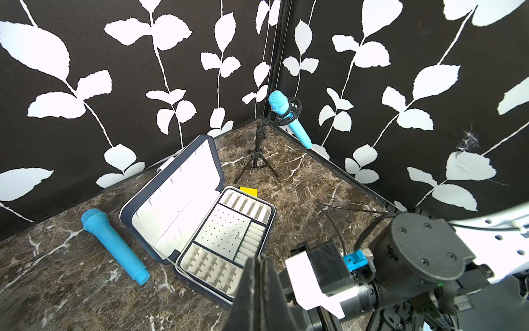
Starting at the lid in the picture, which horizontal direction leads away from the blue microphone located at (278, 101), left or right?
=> Left.
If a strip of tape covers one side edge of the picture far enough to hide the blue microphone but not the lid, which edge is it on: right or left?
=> Right.
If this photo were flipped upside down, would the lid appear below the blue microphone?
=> No.
